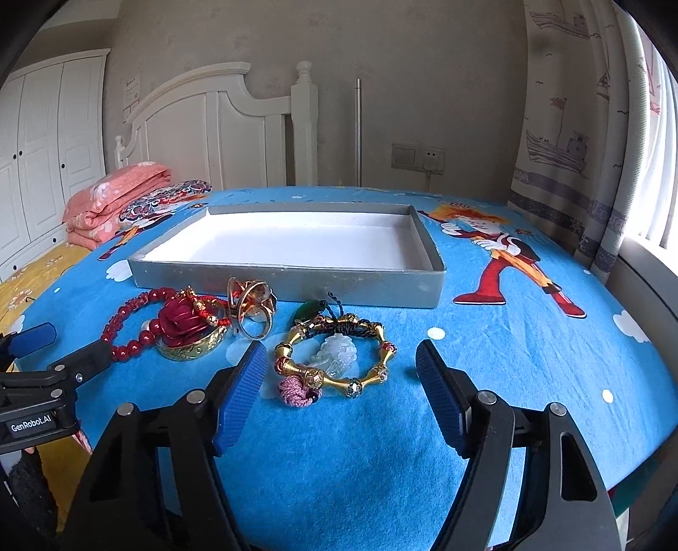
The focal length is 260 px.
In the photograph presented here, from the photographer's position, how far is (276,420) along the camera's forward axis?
11.4 centimetres

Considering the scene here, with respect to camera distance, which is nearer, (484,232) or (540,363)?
(540,363)

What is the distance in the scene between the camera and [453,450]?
0.314 ft

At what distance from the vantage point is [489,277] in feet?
0.754

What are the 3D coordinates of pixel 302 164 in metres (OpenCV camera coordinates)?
(-0.133, -0.401, 0.835)

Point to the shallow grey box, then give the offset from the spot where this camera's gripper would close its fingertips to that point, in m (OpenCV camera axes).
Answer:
[293,284], offset (-0.036, -0.034, 0.058)

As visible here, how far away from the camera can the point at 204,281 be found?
0.196 metres

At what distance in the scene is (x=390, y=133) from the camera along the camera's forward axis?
0.752 meters

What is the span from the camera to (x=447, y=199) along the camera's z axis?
503mm

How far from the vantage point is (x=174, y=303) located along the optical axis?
0.157 m

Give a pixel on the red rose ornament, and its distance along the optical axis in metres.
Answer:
[184, 324], 0.146 metres

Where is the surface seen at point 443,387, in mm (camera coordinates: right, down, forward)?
(36, 37, 81)

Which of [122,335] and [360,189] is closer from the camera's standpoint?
[122,335]

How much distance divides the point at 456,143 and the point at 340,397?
2.767ft

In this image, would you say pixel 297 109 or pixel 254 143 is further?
pixel 254 143

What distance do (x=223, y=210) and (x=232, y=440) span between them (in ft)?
1.116

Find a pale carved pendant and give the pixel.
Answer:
[335, 354]

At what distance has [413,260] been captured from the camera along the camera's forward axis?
0.249 meters

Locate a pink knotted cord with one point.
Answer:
[297, 392]

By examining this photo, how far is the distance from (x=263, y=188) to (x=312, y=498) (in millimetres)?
566

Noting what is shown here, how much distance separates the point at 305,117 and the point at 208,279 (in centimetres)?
77.3
